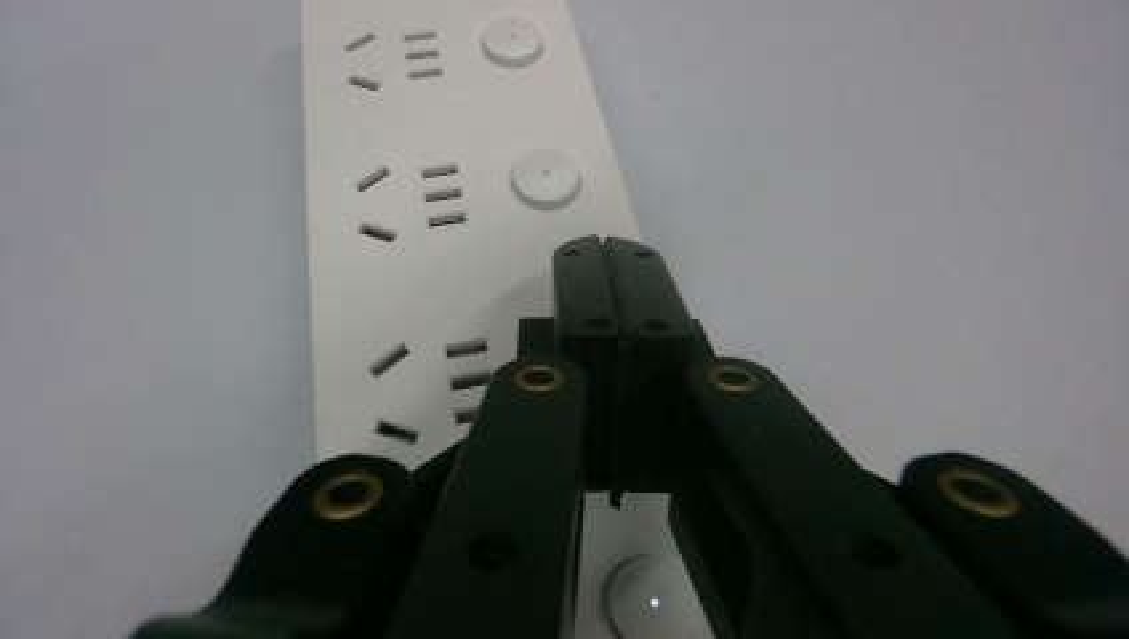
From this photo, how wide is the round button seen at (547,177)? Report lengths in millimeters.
14 mm.

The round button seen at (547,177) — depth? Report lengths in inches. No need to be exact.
5 in.

